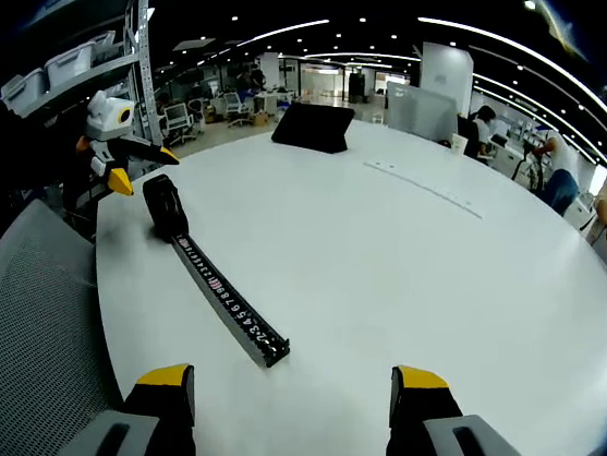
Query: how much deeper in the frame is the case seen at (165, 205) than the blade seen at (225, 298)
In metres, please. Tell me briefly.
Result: Estimated 0.067 meters.
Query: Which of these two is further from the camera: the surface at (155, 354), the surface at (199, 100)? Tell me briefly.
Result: Probably the surface at (199, 100).
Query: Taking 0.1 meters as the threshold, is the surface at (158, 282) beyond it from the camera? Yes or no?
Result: Yes.
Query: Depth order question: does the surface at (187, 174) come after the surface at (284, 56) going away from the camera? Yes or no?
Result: No.
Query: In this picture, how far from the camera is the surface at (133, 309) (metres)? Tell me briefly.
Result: Approximately 0.194 meters.
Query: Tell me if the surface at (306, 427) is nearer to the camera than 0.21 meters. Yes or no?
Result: Yes.
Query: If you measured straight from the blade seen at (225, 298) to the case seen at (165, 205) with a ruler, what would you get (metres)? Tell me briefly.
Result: Roughly 0.164 meters.
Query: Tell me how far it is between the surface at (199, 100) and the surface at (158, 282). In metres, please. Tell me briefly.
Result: Close to 5.015 meters.
